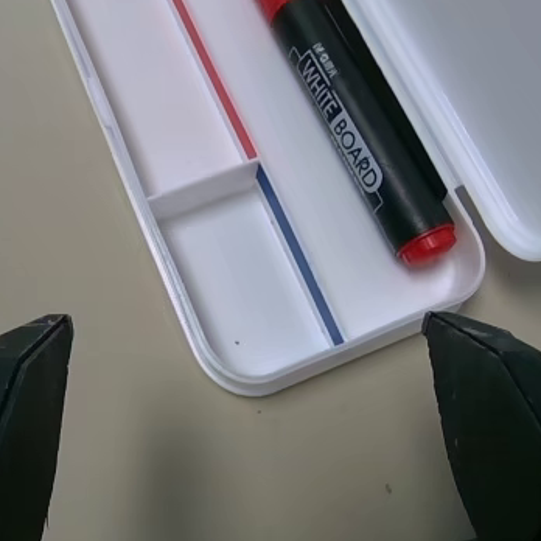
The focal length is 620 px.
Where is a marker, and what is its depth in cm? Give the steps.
Location: (414, 219)
Edge pixels: (317, 113), (367, 84)
Size in the image = sqrt((367 - 317)^2 + (113 - 84)^2) = 58 px
True size: about 1.7 cm
Depth = focal length * true size / size in the image = 620 * 1.7 / 58 = 18.2 cm
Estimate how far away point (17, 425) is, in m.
0.089
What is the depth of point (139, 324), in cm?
18.2
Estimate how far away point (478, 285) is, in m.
0.172
